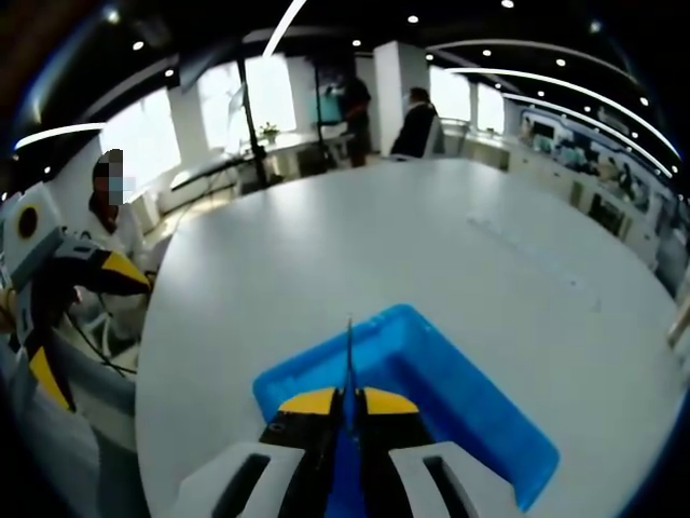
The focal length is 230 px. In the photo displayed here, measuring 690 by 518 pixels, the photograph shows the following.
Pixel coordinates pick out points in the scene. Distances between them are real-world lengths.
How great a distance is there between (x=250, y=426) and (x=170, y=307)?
0.733ft

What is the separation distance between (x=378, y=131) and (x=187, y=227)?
4.002 m

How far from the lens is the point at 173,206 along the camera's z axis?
3.070 metres

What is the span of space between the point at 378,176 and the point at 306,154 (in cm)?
218.6

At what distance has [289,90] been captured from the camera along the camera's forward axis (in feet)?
9.399

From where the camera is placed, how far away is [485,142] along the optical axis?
2.296m

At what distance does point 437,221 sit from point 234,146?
2.298ft

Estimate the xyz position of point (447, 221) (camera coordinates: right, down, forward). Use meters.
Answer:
(0.183, -0.101, 0.382)

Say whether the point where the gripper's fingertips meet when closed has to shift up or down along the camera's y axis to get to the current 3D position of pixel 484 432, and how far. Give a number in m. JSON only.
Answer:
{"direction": "down", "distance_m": 0.049}

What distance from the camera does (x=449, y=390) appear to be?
5.61 inches

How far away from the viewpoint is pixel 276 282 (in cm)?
28.3

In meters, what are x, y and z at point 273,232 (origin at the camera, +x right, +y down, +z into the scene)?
(-0.132, -0.079, 0.389)

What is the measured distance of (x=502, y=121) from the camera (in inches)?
154.76

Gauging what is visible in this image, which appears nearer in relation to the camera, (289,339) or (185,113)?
(289,339)

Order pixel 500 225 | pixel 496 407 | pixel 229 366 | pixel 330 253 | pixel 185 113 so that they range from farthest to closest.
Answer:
pixel 185 113 → pixel 500 225 → pixel 330 253 → pixel 229 366 → pixel 496 407

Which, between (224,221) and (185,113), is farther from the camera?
(185,113)

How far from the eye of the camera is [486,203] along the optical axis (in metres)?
0.451

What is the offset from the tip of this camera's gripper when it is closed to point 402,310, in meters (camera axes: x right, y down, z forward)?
(0.036, -0.037, 0.038)

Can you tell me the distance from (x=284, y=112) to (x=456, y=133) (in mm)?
3163

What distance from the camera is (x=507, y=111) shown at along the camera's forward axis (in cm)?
358.2

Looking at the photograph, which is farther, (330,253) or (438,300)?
(330,253)

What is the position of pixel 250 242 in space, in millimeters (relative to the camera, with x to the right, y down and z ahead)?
(-169, -61, 372)

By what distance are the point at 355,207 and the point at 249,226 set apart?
0.217m

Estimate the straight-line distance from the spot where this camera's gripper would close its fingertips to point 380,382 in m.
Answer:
0.055

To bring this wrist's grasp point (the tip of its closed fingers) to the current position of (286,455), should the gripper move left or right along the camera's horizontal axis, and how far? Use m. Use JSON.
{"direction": "left", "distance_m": 0.021}

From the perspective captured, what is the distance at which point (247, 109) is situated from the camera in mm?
541

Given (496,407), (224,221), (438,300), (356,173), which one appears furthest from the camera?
(356,173)
